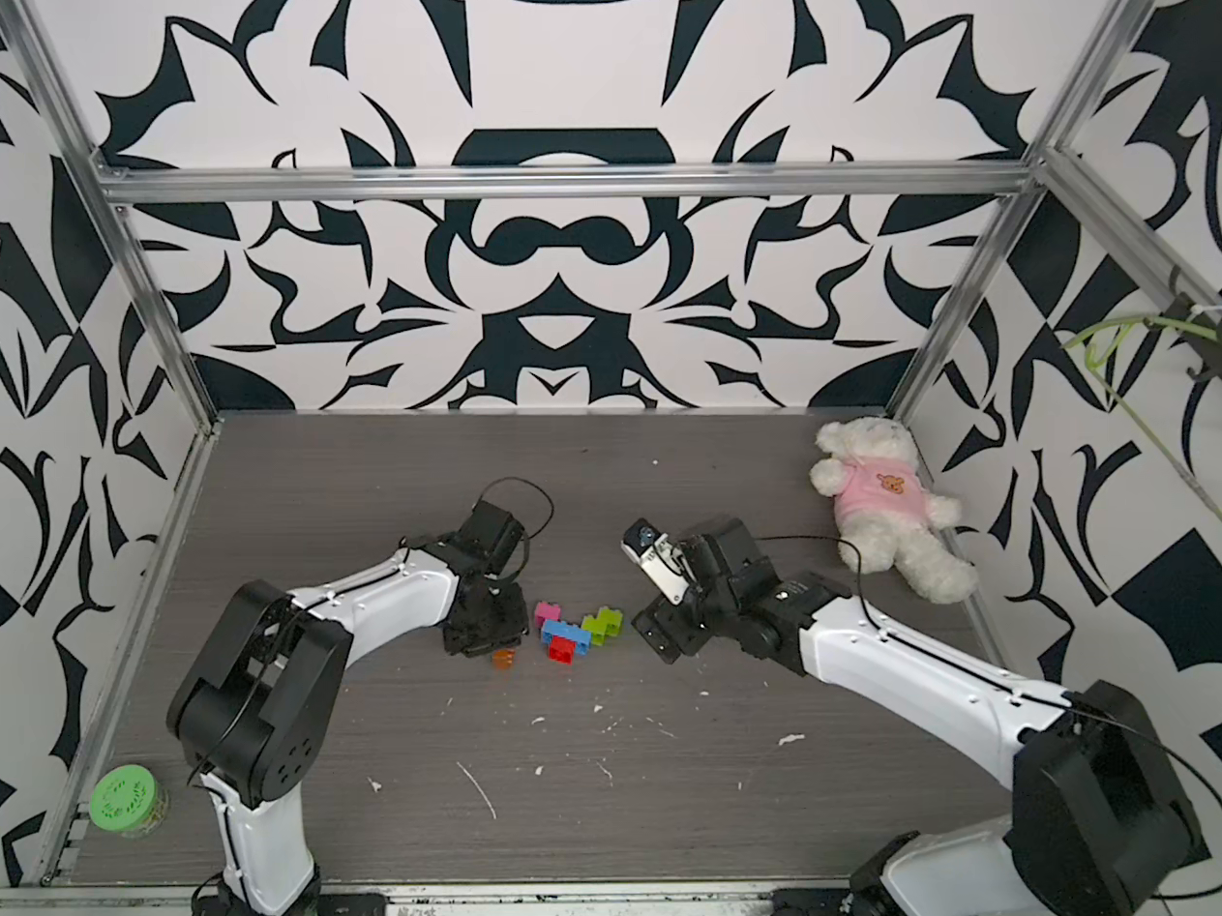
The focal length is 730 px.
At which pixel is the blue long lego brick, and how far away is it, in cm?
(582, 638), 93.8 cm
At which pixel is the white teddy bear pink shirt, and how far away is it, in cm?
(867, 467), 104.3 cm
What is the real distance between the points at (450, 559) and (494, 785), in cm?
32.4
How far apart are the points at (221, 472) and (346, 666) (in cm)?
77.6
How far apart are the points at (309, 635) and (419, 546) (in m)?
0.18
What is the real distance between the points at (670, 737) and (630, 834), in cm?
12.4
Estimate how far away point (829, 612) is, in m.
0.60
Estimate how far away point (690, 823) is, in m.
0.83
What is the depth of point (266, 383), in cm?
121.3
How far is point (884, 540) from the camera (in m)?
0.92
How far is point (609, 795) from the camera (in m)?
0.85
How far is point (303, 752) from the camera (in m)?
0.51
